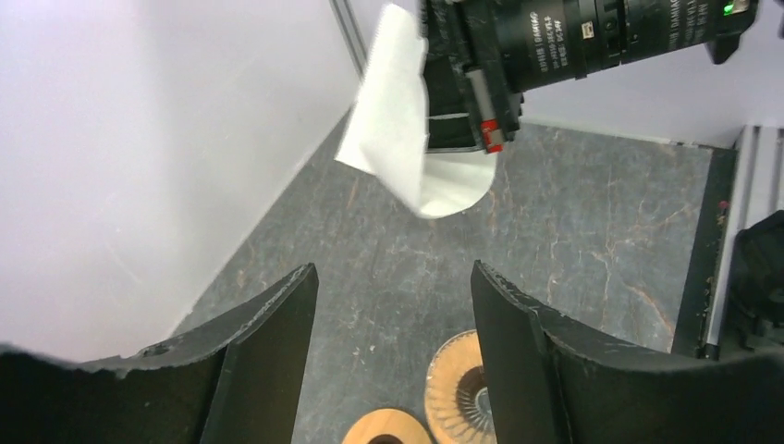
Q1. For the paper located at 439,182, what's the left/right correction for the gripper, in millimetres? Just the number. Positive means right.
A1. 29

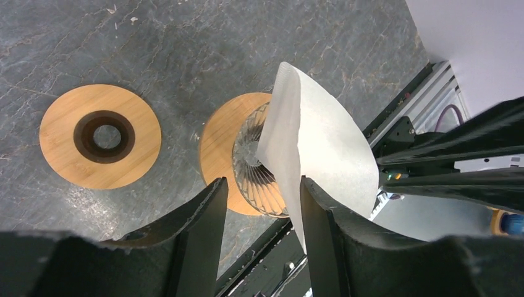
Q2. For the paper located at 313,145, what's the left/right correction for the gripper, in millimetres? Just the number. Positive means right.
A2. 30

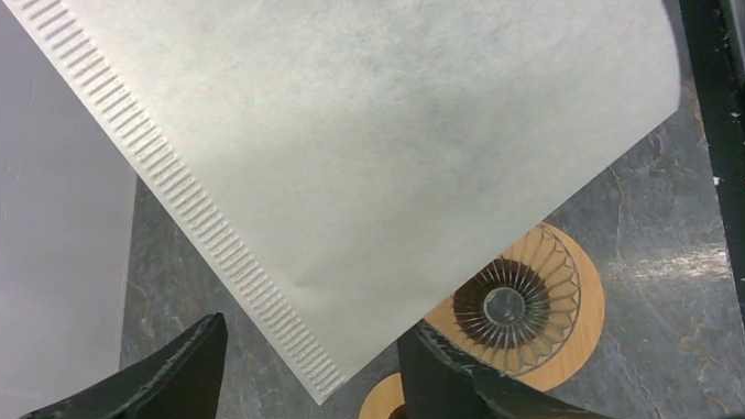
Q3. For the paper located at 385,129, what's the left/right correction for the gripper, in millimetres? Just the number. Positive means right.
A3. 16

